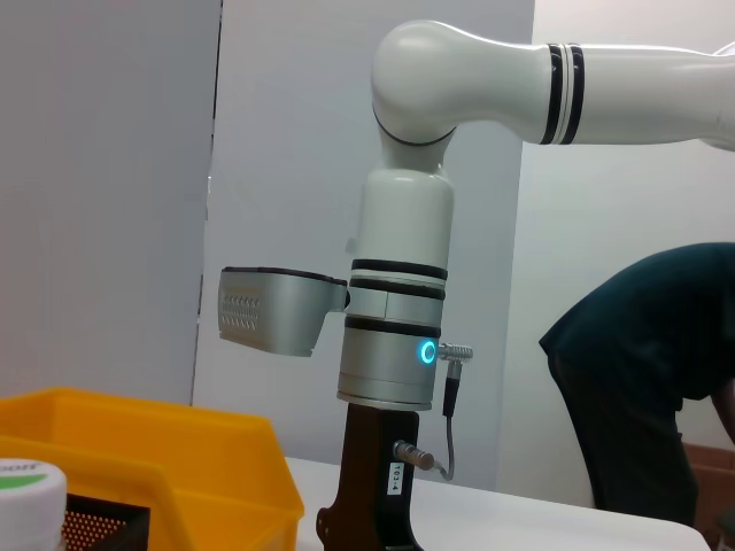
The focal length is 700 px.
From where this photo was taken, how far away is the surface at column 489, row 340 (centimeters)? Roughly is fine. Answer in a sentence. The surface at column 489, row 340 sits 89 cm from the camera.
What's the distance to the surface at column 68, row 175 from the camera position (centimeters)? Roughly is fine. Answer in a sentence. The distance from the camera to the surface at column 68, row 175 is 65 cm.
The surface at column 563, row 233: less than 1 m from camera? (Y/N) N
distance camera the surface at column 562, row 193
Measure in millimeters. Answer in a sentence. From the viewpoint of this photo, the surface at column 562, row 193 is 2535 mm away.
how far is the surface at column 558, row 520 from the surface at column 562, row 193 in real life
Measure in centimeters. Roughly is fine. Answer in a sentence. A string stretched from the surface at column 562, row 193 to the surface at column 558, row 520 would measure 199 cm.
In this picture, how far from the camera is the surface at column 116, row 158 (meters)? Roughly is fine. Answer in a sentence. Along the camera's viewing axis, the surface at column 116, row 158 is 0.73 m out.
